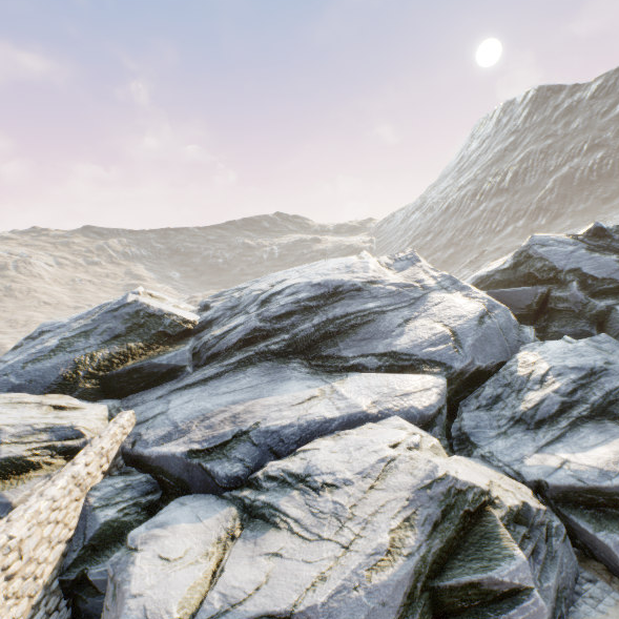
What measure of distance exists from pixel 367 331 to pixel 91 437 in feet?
31.8

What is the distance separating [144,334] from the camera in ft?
50.5

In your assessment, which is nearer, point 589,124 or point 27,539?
point 27,539

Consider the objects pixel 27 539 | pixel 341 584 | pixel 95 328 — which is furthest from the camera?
pixel 95 328

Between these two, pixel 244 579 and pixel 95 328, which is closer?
pixel 244 579

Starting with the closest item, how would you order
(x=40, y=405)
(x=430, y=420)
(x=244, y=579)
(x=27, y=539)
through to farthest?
(x=244, y=579) → (x=27, y=539) → (x=430, y=420) → (x=40, y=405)

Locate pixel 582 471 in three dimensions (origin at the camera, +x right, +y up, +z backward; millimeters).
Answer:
(6193, -3671, -7385)

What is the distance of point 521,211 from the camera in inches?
2840

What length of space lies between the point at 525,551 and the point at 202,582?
5.75 meters

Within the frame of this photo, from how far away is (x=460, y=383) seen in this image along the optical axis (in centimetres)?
1064

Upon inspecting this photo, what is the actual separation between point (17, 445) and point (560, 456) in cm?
1349

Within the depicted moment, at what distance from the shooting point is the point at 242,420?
9394 mm

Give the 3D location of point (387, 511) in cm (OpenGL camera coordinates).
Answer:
(121, -311, -512)

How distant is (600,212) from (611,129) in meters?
23.7

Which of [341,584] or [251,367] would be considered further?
[251,367]

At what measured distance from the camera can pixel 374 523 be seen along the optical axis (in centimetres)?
500

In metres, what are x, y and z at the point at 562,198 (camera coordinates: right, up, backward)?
(51.50, 22.52, -66.87)

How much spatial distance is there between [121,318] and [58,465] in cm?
714

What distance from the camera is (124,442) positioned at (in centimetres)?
1025

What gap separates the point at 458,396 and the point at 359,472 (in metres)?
6.55

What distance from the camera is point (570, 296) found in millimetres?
14425

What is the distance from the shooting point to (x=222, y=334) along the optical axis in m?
15.0

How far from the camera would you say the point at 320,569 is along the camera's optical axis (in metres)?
4.62
